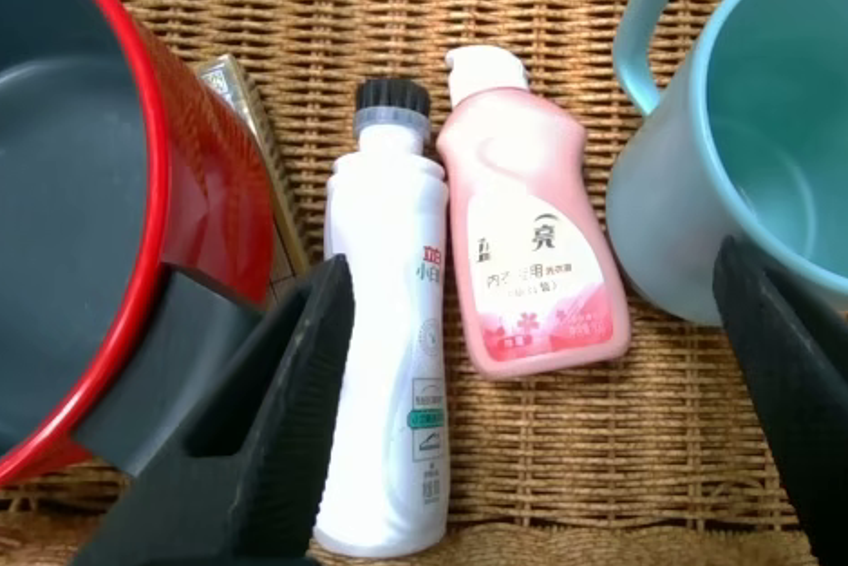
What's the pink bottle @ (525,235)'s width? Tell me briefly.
The pink bottle @ (525,235): about 0.047 m.
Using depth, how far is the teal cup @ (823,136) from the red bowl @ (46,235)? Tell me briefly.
Estimated: 0.237 m.
